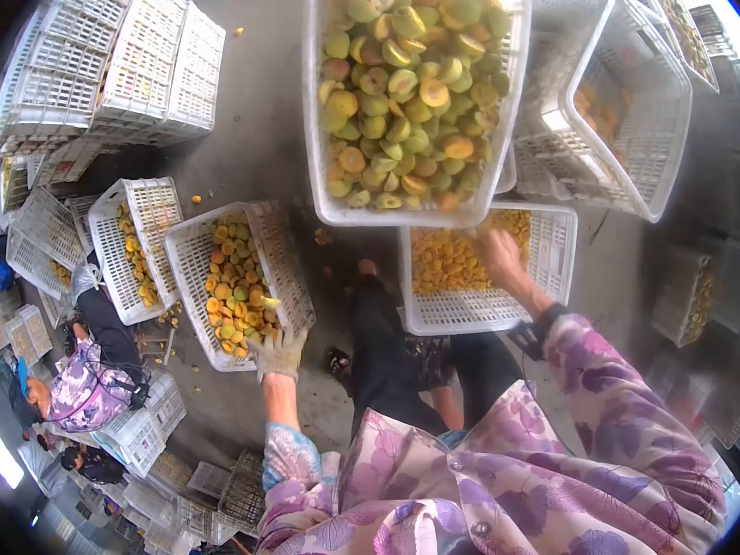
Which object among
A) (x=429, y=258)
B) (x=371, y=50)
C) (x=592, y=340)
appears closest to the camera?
(x=592, y=340)

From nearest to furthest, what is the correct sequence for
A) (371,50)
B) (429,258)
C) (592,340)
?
(592,340) < (371,50) < (429,258)

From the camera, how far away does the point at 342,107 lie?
17.13 inches

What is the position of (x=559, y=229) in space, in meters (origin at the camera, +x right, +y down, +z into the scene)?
(0.563, -0.137, 0.703)

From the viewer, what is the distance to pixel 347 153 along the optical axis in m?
0.524

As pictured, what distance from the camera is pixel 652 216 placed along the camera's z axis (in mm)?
337

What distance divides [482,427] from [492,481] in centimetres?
20.5

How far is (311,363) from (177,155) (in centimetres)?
104.0

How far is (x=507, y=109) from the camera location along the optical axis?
38.7cm

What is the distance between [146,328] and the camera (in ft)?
3.656

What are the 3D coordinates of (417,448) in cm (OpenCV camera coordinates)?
(6.9, 26.1, 37.1)

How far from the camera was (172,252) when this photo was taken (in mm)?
720

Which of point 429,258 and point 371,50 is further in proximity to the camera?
point 429,258

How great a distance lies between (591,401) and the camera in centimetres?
24.4

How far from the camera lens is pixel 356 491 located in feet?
1.149

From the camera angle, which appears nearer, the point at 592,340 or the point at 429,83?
the point at 592,340

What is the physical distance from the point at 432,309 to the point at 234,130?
0.956 m

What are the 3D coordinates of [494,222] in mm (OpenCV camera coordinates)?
(414, -183, 875)

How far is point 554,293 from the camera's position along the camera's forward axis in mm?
760

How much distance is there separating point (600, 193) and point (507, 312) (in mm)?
464

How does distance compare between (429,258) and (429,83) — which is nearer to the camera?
(429,83)

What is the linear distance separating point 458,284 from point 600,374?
0.715 meters

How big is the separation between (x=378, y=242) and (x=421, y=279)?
0.684 ft
